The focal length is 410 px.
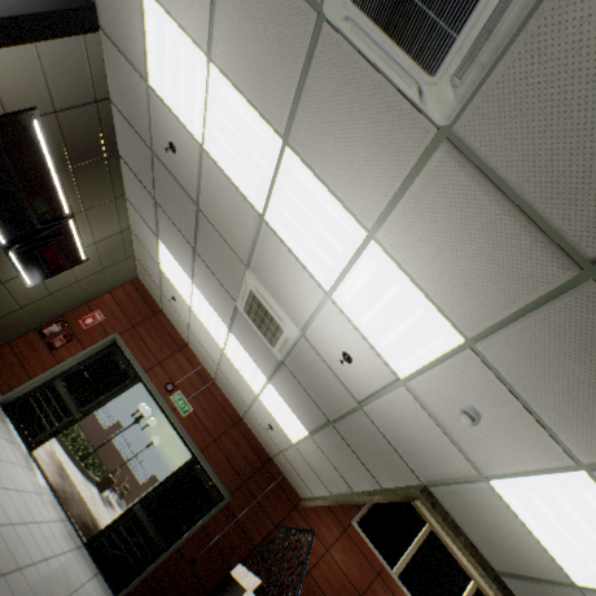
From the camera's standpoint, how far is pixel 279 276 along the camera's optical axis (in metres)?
4.38

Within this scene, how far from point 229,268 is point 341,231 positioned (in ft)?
8.03

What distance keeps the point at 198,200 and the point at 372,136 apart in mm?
3013

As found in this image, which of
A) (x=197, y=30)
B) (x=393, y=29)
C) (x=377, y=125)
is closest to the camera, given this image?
(x=393, y=29)

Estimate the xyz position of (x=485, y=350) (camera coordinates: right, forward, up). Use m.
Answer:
(1.23, 2.67, -0.34)

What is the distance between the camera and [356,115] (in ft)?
8.08

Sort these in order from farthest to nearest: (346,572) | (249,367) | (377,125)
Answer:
(346,572) > (249,367) > (377,125)

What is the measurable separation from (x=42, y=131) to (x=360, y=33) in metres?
4.71

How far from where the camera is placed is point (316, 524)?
28.0 ft

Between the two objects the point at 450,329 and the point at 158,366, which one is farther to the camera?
the point at 158,366

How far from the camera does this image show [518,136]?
1.80 m

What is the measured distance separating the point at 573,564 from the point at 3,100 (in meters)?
6.93

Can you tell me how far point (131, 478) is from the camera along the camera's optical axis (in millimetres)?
29299

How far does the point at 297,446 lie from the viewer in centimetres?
702

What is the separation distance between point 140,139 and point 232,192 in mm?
2040

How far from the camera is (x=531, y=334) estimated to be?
7.62ft

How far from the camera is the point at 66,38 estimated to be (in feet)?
14.8

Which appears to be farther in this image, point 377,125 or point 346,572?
point 346,572

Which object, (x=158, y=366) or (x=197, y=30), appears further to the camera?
(x=158, y=366)

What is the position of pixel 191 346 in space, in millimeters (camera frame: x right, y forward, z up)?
(-2293, 9292, -1027)

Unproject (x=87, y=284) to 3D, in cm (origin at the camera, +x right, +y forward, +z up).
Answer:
(-424, 873, 31)

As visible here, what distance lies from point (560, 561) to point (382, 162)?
3.33 m

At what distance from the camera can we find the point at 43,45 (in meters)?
4.44
